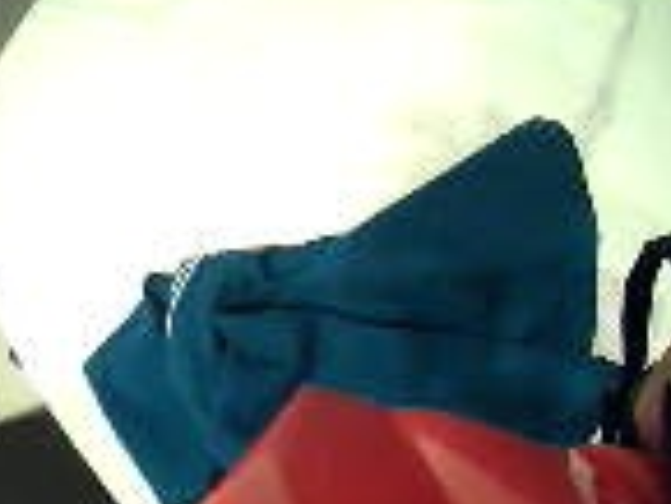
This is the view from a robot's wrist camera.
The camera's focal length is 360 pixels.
Point <303, 99> is at a depth of 270 mm.
The depth of point <469, 201> is 208 mm.
Looking through the camera, point <127, 436> is about 200 mm away.
The distance between the camera and point <312, 43> comes out to 279 mm.
